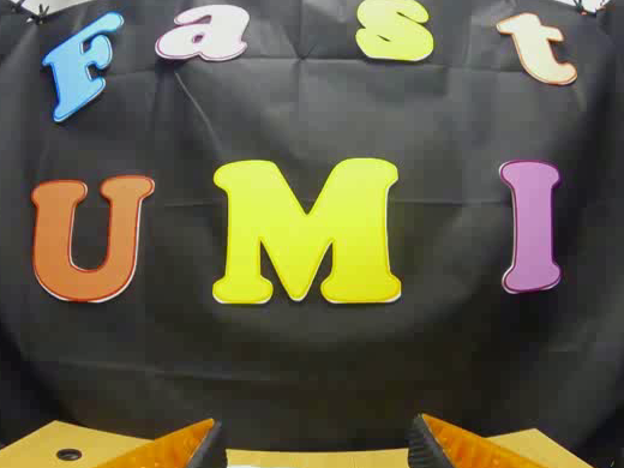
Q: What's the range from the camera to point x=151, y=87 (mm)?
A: 715
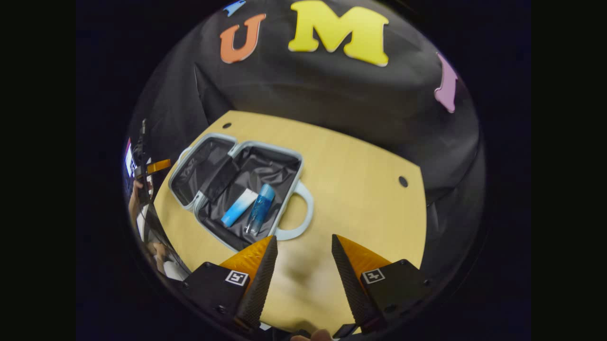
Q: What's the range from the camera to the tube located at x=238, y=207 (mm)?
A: 333
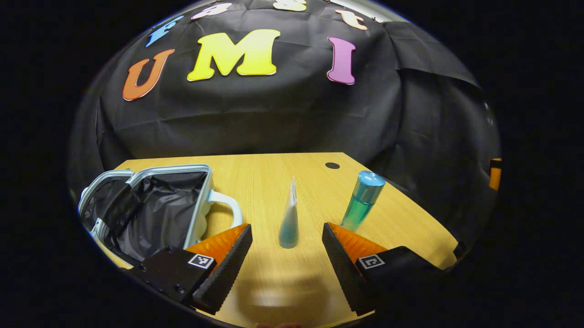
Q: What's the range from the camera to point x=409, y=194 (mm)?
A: 561
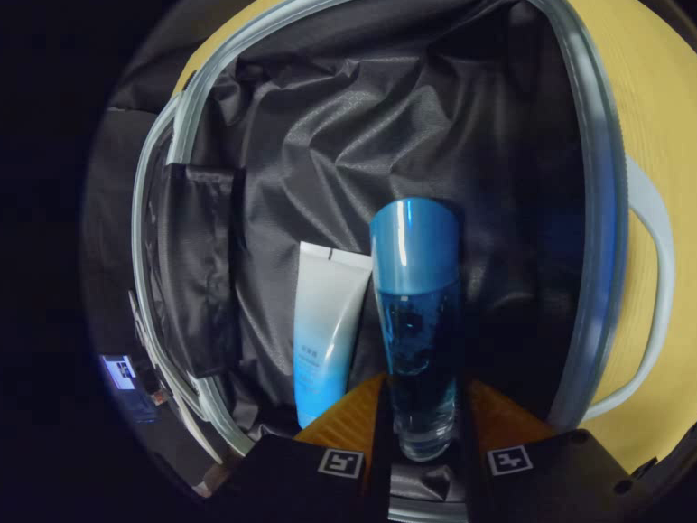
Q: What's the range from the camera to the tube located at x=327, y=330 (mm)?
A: 145
